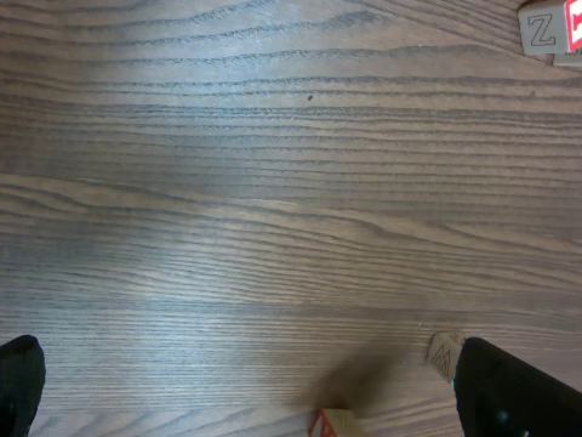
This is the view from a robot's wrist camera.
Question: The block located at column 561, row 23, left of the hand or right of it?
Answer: Right.

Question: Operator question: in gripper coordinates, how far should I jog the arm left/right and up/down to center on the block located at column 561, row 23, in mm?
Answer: 187 millimetres to the right, 75 millimetres up.

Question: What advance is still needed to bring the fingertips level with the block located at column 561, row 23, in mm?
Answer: About 185 millimetres.

